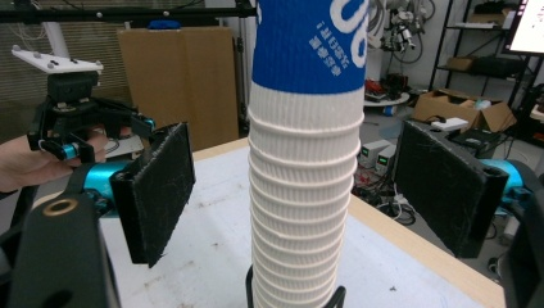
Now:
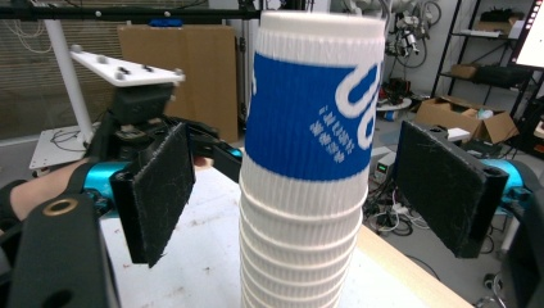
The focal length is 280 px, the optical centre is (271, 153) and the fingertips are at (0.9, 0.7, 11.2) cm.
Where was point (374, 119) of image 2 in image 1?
[365, 42]
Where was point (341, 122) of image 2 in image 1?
[336, 37]
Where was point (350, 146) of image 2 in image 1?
[345, 61]
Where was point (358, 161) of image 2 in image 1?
[353, 78]
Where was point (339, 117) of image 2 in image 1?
[334, 32]
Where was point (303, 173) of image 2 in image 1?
[305, 87]
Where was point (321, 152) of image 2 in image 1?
[320, 63]
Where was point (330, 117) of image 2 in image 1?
[326, 32]
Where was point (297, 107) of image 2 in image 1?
[297, 23]
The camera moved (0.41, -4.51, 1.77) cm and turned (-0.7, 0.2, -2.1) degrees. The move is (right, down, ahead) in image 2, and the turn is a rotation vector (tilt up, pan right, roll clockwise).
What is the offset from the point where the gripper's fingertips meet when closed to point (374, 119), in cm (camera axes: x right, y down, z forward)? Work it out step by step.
Match in image 1: (365, 42)
Lens distortion: small
Corrected for the turn = (365, 42) rotated by (0.7, -0.2, 2.1) degrees = (368, 42)
Disparity in y = 42 - 119 = -77 px
Pixels from centre = 42 - 153 = -111 px
Depth = (focal length × move down - pixels from centre × move ahead) / disparity = (280 × (-4.51) - (-111) × 1.77) / (-77) = (-1262.8 - (-196.47)) / (-77) = -1066.33 / (-77) = 13.8 cm
Right of the camera = (x - centre x) × depth / focal length = (374 - 271) × 13.8 / 280 = 5.1 cm
Down from the camera = (y - centre y) × depth / focal length = (119 - 153) × 13.8 / 280 = -1.7 cm
From the fingertips = (right, down, depth) - fingertips = (5.1, -1.7, 13.8) - (0.9, 0.7, 11.2) = (4.2, -2.4, 2.6) cm
Would closing now pinch that exact spot? no
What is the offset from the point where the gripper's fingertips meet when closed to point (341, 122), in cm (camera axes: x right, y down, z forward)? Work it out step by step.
Match in image 1: (336, 37)
Lens distortion: small
Corrected for the turn = (336, 37) rotated by (0.7, -0.2, 2.1) degrees = (340, 36)
Disparity in y = 36 - 122 = -86 px
Pixels from centre = 36 - 153 = -117 px
Depth = (focal length × move down - pixels from centre × move ahead) / disparity = (280 × (-4.51) - (-117) × 1.77) / (-86) = (-1262.8 - (-207.09)) / (-86) = -1055.71 / (-86) = 12.3 cm
Right of the camera = (x - centre x) × depth / focal length = (341 - 271) × 12.3 / 280 = 3.1 cm
Down from the camera = (y - centre y) × depth / focal length = (122 - 153) × 12.3 / 280 = -1.4 cm
From the fingertips = (right, down, depth) - fingertips = (3.1, -1.4, 12.3) - (0.9, 0.7, 11.2) = (2.2, -2.1, 1.1) cm
Would closing now pinch that exact spot? no
